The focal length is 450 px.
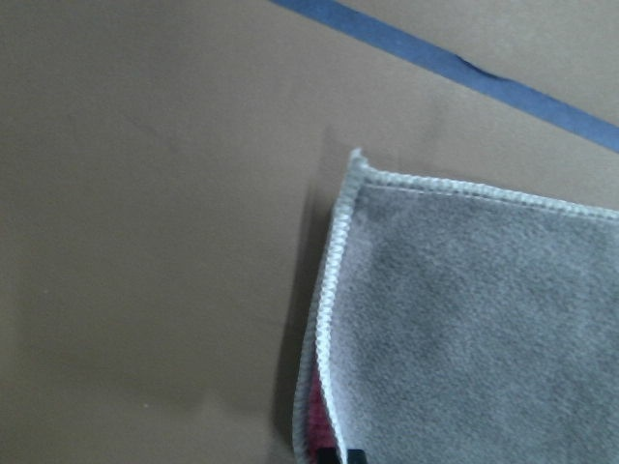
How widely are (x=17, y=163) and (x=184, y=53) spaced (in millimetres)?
68

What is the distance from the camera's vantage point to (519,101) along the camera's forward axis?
0.178 m

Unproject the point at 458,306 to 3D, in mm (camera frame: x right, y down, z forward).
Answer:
(56, 27, 171)

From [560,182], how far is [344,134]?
0.090m

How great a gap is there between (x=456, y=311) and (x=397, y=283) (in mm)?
26

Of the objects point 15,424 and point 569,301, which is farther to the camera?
point 569,301

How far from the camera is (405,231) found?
0.548 feet

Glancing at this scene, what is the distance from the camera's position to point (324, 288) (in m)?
0.162

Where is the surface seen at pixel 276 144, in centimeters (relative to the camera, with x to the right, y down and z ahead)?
(-1.2, -3.3, 16.4)

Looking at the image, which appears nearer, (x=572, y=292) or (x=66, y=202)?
(x=66, y=202)

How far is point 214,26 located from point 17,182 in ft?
0.284

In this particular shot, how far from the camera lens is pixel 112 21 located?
15.6 cm

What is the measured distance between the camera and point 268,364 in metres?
0.164

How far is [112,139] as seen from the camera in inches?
6.15

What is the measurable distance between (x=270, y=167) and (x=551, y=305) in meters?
0.122

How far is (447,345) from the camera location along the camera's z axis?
6.71 inches

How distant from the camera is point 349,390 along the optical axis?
0.543 ft

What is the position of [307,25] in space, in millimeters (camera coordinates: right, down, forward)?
(-1, -77, 166)

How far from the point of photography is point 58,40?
0.503ft

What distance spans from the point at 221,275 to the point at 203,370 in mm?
34
